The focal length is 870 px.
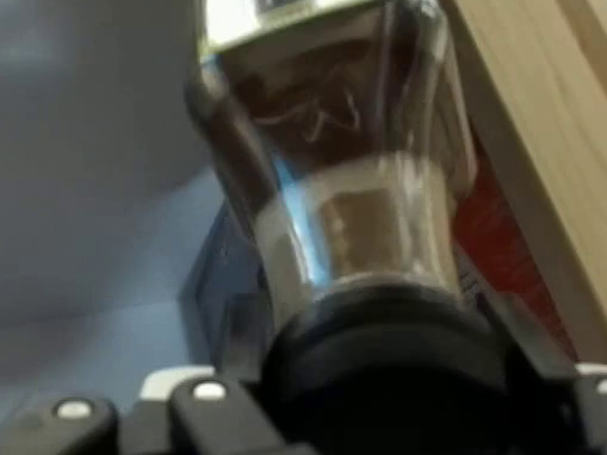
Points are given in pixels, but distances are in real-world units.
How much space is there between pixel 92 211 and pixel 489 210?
206mm

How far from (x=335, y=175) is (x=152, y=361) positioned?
37.0 cm

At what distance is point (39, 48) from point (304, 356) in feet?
0.71

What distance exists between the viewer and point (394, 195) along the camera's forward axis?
0.531ft

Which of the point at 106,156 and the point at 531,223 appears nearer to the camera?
the point at 531,223

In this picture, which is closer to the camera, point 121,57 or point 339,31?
point 339,31

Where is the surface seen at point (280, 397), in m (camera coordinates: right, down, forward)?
(-0.004, 0.027, 0.140)

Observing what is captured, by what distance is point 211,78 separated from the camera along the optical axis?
0.18 meters

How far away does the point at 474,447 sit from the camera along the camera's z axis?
146mm

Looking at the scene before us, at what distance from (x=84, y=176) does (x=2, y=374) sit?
15.9cm

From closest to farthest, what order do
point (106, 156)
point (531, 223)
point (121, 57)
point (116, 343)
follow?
point (531, 223)
point (121, 57)
point (106, 156)
point (116, 343)

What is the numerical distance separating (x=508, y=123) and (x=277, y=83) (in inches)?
4.87

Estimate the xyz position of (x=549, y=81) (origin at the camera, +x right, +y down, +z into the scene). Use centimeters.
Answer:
(7.6, -4.6, 28.6)

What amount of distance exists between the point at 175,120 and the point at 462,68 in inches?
5.32

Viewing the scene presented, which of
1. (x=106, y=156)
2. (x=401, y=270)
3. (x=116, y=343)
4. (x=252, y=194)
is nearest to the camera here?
(x=401, y=270)

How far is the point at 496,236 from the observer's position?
0.29 metres

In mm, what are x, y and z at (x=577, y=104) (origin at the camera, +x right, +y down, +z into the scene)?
(84, -38, 283)

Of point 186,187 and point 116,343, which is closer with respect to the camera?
point 186,187

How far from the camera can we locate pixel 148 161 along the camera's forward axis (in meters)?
0.40

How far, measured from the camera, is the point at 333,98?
0.558 ft

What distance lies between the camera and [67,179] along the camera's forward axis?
0.39 metres

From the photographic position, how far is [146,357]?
511 millimetres

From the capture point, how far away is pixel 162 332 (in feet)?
1.71
